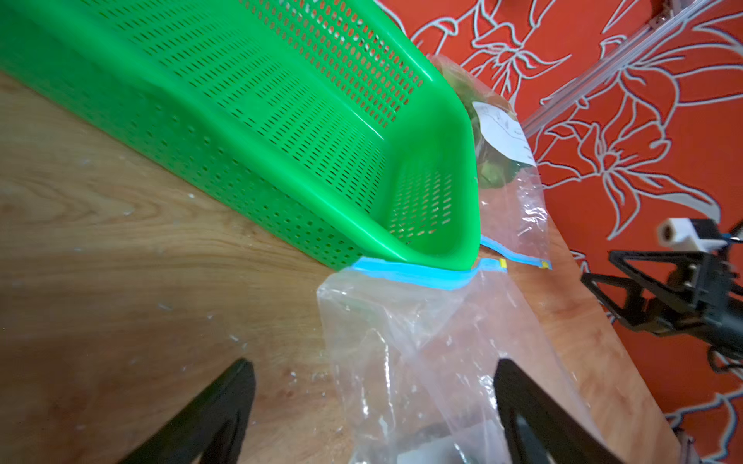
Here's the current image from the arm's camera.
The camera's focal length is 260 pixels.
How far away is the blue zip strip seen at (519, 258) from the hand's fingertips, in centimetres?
38.8 centimeters.

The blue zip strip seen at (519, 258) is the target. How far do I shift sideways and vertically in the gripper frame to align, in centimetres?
22.7 centimeters to the right and 14.2 centimeters down.

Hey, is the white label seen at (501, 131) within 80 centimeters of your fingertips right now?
Yes.

